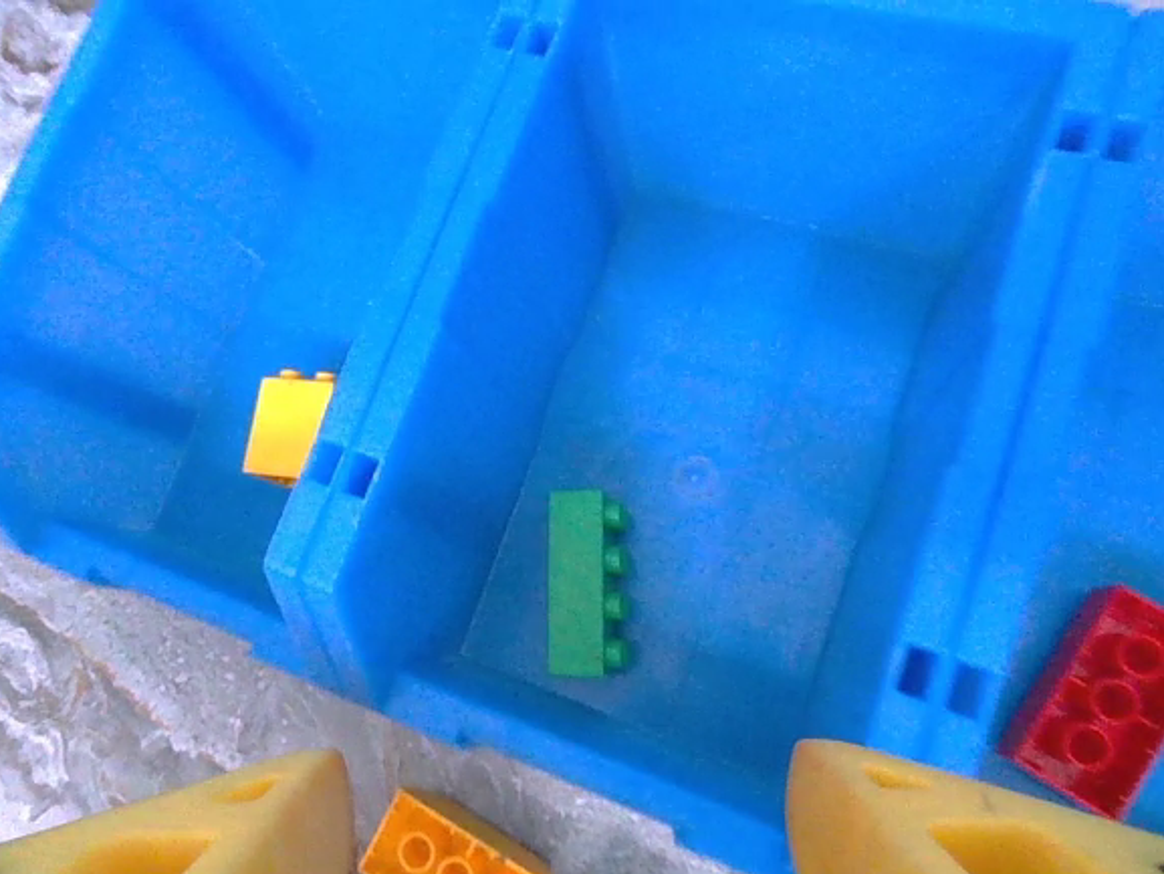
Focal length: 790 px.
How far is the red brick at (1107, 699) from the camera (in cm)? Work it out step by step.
Physical size ≈ 6.4 cm
Opposite edges: (1055, 789), (1161, 608)
Size in the image = sqrt((1161 - 1055)^2 + (789 - 608)^2) = 210 px
Distance = focal length * physical size / size in the image = 790 * 6.4 / 210 = 24.1 cm
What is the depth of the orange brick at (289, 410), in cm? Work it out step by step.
Physical size ≈ 4.2 cm
Opposite edges: (270, 479), (300, 374)
Size in the image = sqrt((300 - 270)^2 + (479 - 374)^2) = 109 px
Distance = focal length * physical size / size in the image = 790 * 4.2 / 109 = 30.4 cm
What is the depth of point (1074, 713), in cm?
24.0
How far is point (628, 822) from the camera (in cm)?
28.2
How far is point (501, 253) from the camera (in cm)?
23.4
